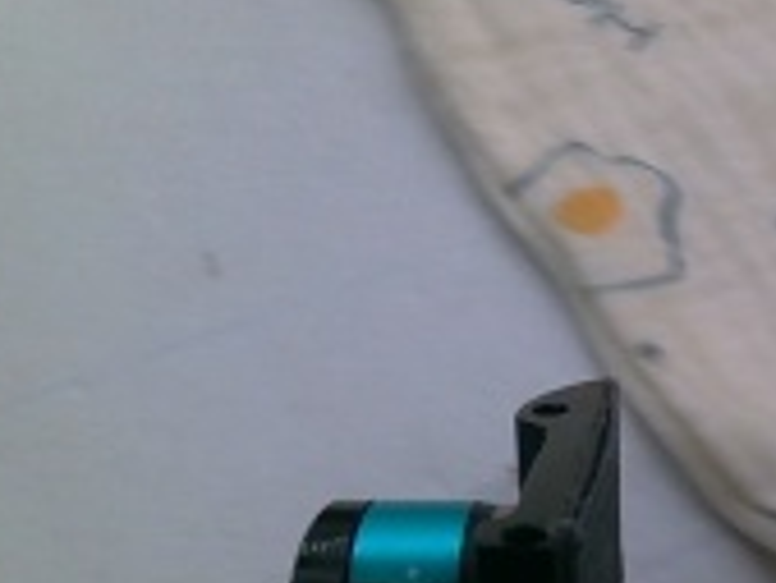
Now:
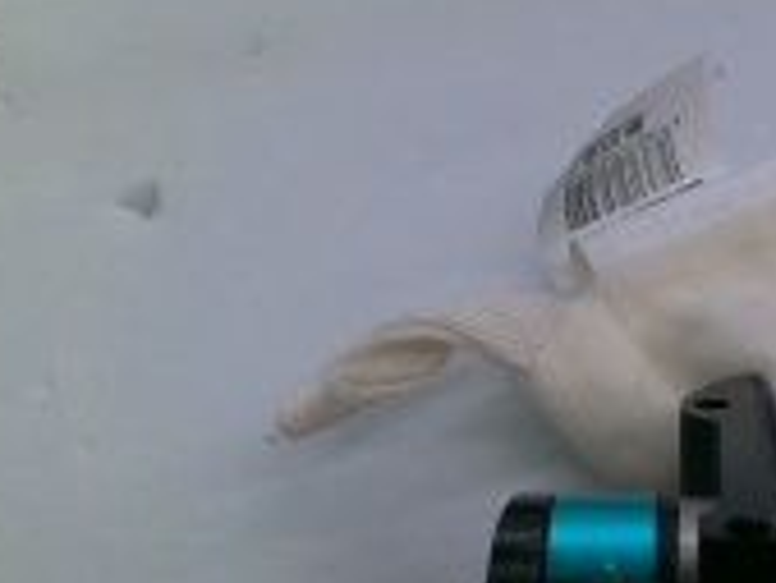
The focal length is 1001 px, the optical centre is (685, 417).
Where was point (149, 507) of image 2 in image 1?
[92, 43]
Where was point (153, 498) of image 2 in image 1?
[94, 38]
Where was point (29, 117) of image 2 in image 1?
out of view
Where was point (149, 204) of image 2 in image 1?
out of view
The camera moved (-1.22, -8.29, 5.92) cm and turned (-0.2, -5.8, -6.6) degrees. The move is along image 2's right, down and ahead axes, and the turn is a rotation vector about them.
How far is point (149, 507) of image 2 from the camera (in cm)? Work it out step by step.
Match in image 1: (92, 43)
Lens distortion: small
Without the rotation = (92, 43) rotated by (0.2, 5.8, 6.6) degrees = (264, 1)
Shift in y = 1 − 507 = -506 px
Pixels from centre = 1 − 417 = -416 px
Depth = (focal length × move down − pixels from centre × move ahead) ÷ shift = (1001 × (-8.29) − (-416) × 5.92) ÷ (-506) = (-8298.29 − (-2462.72)) ÷ (-506) = -5835.57 ÷ (-506) = 11.5 cm
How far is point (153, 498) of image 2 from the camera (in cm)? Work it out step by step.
Match in image 1: (94, 38)
Lens distortion: small
Without the rotation = (94, 38) rotated by (0.2, 5.8, 6.6) degrees = (267, -4)
Shift in y = -4 − 498 = -502 px
Pixels from centre = -4 − 417 = -421 px
Depth = (focal length × move down − pixels from centre × move ahead) ÷ shift = (1001 × (-8.29) − (-421) × 5.92) ÷ (-502) = (-8298.29 − (-2492.32)) ÷ (-502) = -5805.97 ÷ (-502) = 11.6 cm
